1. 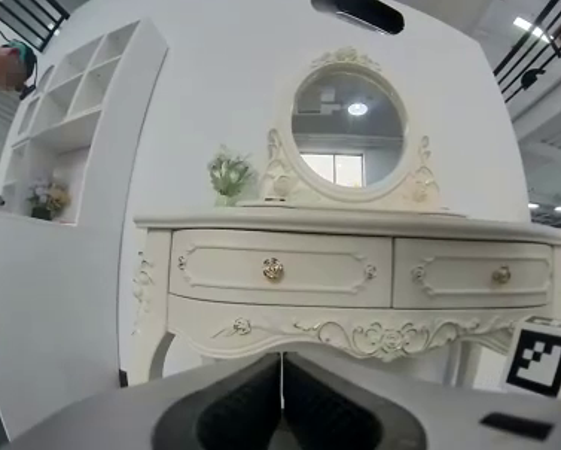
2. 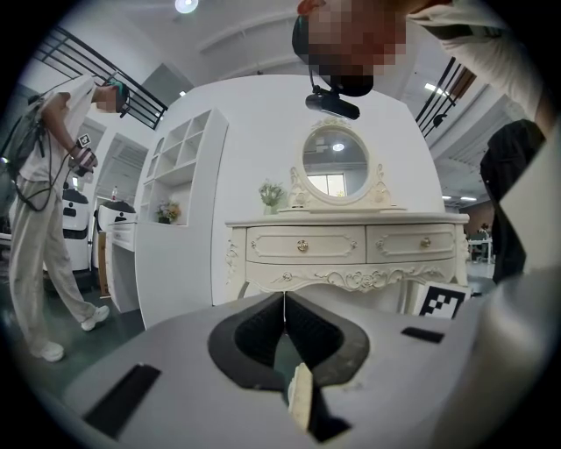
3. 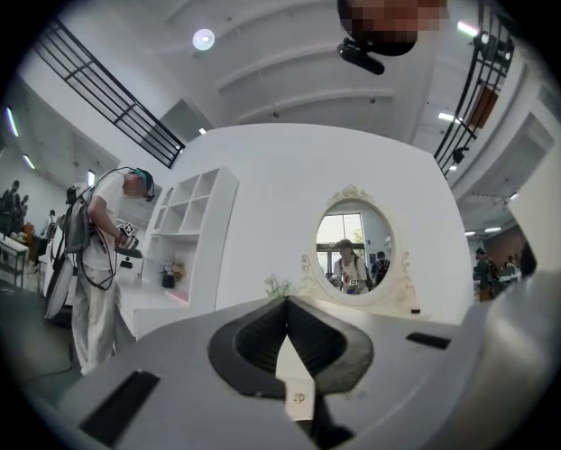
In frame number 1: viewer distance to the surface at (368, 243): 357 mm.
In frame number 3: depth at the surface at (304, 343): 78 mm.
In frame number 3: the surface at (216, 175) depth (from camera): 1194 mm.
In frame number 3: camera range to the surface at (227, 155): 1638 mm.
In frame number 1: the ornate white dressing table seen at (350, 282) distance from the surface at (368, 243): 71 mm.
